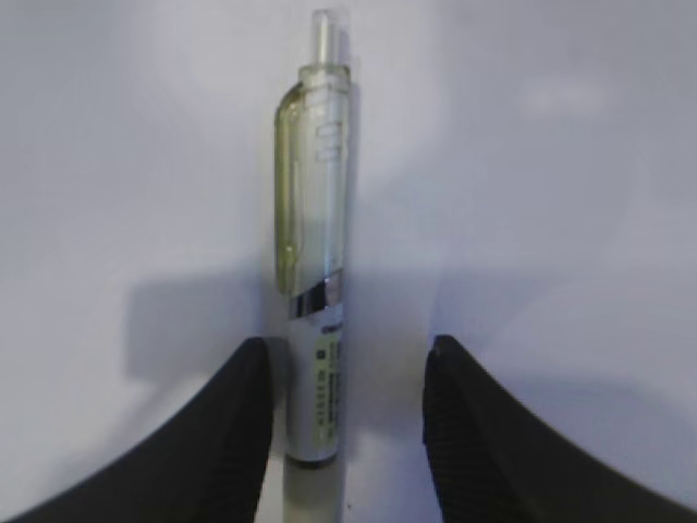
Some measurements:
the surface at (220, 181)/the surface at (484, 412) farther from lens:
The surface at (220, 181)
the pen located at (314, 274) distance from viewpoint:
0.113 m
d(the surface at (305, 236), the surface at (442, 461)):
0.052 m
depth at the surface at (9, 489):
0.125 m
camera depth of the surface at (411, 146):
0.121 m
